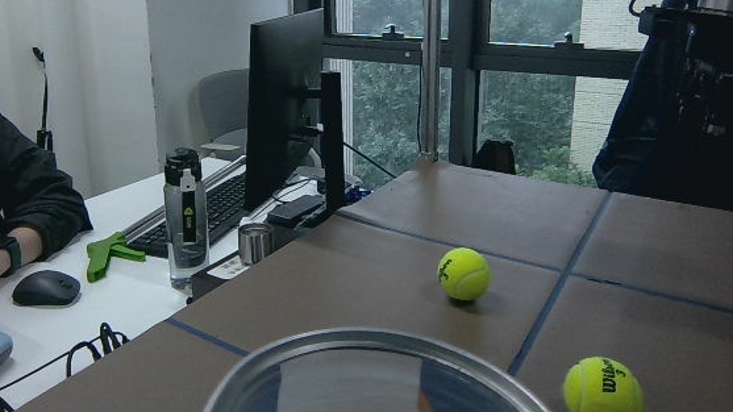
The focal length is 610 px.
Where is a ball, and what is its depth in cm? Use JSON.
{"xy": [602, 391], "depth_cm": 55.2}
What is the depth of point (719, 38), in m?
0.742
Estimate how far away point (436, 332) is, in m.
0.738
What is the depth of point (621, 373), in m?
0.562
